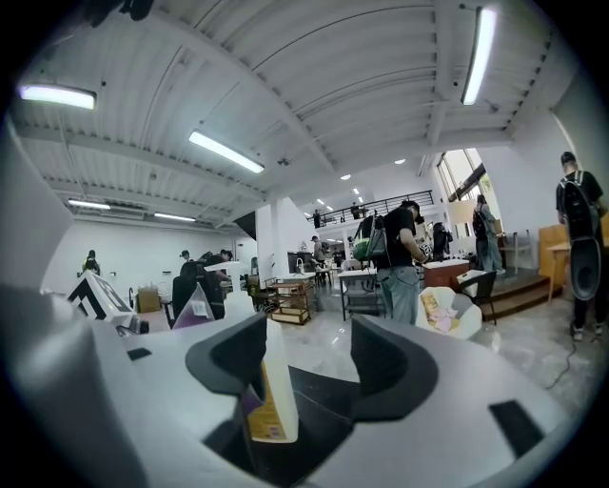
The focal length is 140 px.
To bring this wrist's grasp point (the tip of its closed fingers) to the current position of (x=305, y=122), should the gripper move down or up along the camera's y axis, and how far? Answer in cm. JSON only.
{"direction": "up", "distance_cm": 185.6}

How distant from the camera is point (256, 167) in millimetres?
2136

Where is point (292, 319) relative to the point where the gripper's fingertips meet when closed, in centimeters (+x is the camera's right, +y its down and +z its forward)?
(-26.2, 123.8, 223.6)

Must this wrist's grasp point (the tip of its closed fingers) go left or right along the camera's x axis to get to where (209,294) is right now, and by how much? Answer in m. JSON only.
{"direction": "left", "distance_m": 1.169}

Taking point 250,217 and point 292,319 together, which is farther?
point 250,217

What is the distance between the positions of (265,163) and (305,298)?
106.14 inches

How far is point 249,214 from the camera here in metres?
4.595

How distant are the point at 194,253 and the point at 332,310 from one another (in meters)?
4.774

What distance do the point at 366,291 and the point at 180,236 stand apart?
18.422ft

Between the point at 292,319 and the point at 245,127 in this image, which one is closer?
the point at 245,127

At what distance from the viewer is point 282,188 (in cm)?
336.2

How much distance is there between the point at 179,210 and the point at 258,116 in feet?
11.442

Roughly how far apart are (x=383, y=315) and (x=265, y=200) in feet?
12.070

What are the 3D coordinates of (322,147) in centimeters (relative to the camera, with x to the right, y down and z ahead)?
(25.3, -176.9, 228.1)

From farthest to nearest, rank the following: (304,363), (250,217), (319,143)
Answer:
(250,217), (319,143), (304,363)

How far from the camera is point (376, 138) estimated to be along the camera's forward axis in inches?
82.04

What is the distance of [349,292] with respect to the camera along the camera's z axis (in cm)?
245.2

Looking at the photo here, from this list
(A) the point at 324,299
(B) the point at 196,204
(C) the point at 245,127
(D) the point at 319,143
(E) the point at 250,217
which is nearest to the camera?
(C) the point at 245,127

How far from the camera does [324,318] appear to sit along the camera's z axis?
2.382 m

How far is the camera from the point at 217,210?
4.190 m

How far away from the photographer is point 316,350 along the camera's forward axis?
149.9 cm

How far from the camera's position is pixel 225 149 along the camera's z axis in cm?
160.3

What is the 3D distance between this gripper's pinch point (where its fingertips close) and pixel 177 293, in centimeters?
173.1

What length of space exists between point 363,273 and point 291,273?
1.900 meters

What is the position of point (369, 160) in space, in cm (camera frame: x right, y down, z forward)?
(120.6, -166.7, 244.8)

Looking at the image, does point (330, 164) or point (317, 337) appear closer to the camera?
point (317, 337)

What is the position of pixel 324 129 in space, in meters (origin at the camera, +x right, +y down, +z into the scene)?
(0.250, -1.825, 1.881)
